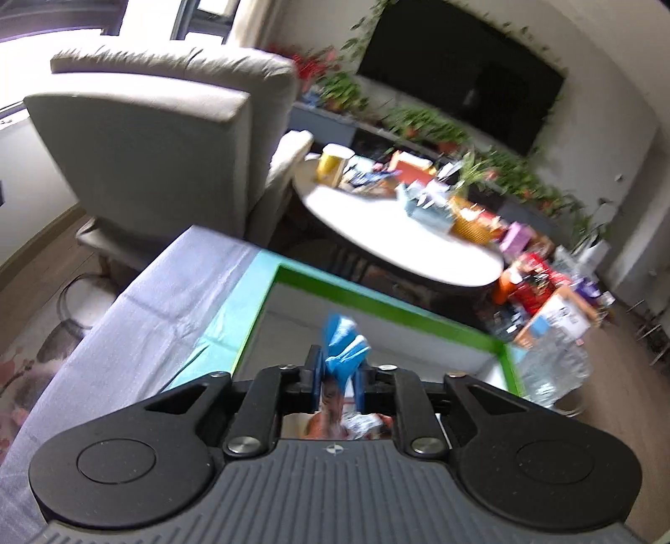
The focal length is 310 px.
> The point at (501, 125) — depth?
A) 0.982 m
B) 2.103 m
B
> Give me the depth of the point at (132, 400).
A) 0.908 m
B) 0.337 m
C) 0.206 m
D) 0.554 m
C
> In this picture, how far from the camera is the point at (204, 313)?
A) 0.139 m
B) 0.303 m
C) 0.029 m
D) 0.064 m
B
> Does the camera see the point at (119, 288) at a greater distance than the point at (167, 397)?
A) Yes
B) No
A
